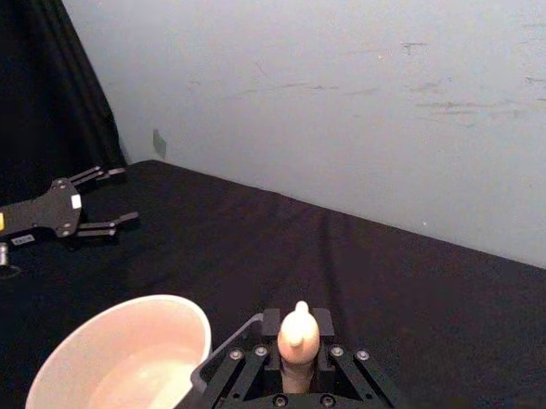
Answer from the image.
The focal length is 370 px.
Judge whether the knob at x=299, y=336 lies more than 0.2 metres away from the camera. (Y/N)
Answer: N.
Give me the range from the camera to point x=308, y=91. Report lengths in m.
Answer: Looks like 0.471 metres.
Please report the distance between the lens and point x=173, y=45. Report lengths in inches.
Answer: Looks like 24.7 inches.
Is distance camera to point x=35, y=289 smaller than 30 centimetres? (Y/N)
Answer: N.
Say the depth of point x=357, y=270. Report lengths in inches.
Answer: Depth: 16.2 inches.
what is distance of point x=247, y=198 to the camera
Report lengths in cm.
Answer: The depth is 60.9 centimetres.
